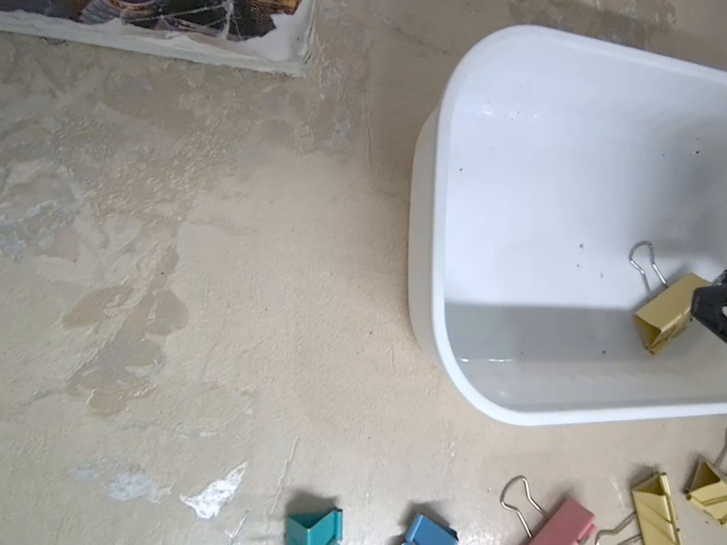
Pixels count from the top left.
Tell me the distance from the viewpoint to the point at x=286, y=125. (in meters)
0.252 m

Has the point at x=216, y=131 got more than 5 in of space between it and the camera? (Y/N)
Y

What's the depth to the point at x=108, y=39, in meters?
0.225 m

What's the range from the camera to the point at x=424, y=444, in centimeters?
26.7 cm

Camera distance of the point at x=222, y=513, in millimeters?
240 mm

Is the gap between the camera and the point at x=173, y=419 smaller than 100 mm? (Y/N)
N

